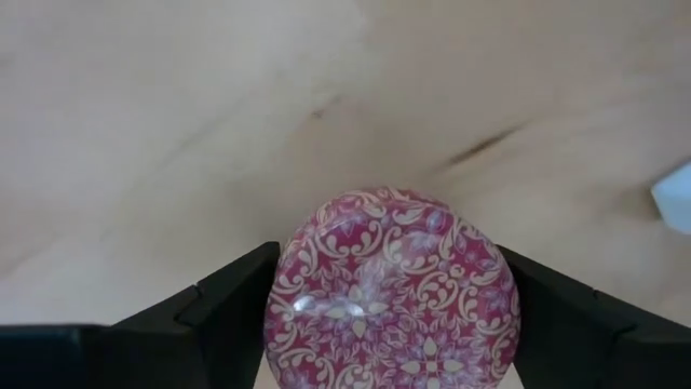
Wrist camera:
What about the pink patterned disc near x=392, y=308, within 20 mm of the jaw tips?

no

